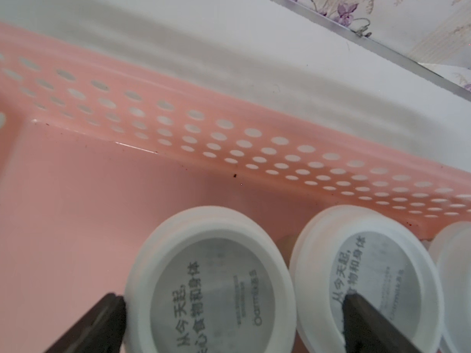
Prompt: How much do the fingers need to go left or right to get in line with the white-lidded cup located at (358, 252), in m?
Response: 0.060 m to the right

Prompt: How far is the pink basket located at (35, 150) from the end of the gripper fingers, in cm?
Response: about 15.2 cm

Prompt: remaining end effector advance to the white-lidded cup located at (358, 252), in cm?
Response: about 2.7 cm

